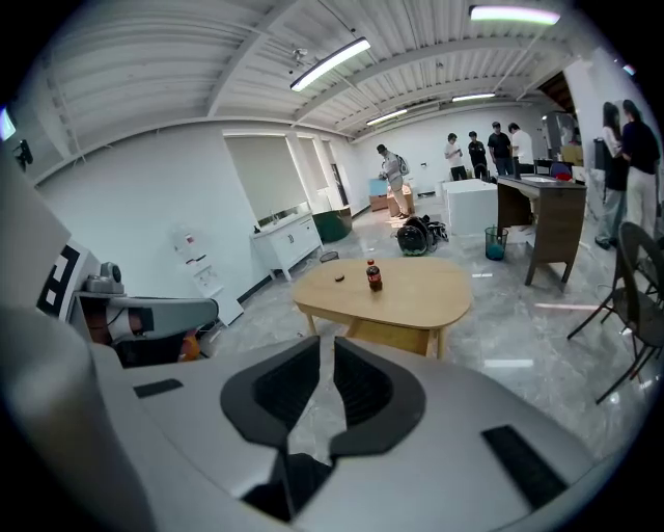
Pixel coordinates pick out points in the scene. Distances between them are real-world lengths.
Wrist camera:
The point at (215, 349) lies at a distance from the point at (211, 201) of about 1.9 metres.
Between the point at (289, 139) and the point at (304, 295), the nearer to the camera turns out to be the point at (304, 295).
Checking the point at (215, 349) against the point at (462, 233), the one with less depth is the point at (215, 349).
